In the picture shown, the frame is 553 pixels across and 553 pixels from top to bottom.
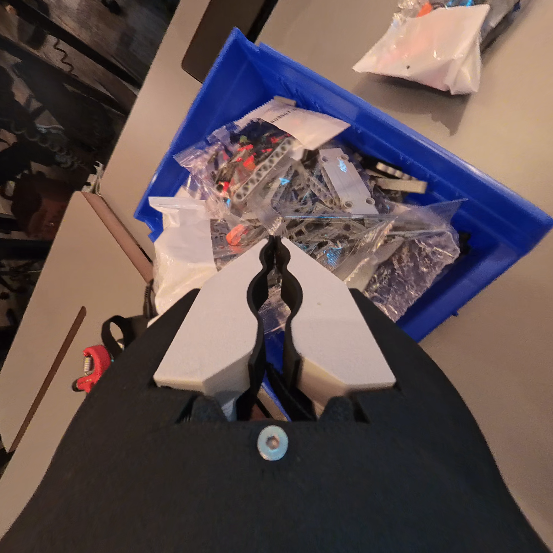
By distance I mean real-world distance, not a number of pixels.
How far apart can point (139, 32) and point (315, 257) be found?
2150 millimetres

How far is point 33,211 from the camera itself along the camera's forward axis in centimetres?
164.2

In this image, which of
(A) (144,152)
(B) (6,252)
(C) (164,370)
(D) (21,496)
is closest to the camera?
(C) (164,370)

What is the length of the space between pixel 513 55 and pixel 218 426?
347mm

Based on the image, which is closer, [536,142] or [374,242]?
[374,242]

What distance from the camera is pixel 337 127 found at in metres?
0.198

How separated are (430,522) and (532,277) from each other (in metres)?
0.261

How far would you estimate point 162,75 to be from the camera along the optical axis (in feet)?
1.316

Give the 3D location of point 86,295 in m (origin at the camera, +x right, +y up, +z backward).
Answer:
(-0.344, -0.034, -0.459)

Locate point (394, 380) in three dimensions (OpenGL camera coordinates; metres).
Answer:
(0.030, -0.026, -0.066)

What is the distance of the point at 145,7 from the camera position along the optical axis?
4.762 ft

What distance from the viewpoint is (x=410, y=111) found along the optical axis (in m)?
0.249

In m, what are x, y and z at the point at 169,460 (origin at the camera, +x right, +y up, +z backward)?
(-0.020, -0.034, -0.048)

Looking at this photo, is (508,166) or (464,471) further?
(508,166)

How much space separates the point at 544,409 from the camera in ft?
0.708

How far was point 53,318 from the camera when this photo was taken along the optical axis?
1.703 feet

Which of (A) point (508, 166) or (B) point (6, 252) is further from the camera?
(B) point (6, 252)

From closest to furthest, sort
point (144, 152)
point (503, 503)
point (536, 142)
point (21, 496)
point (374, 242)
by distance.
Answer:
point (503, 503)
point (374, 242)
point (536, 142)
point (144, 152)
point (21, 496)

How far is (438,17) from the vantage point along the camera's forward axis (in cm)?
20.3

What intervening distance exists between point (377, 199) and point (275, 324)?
0.117 meters

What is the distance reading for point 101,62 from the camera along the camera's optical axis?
1394mm

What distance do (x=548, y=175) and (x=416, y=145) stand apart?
0.457 ft

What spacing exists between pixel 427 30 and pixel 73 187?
2.339 metres
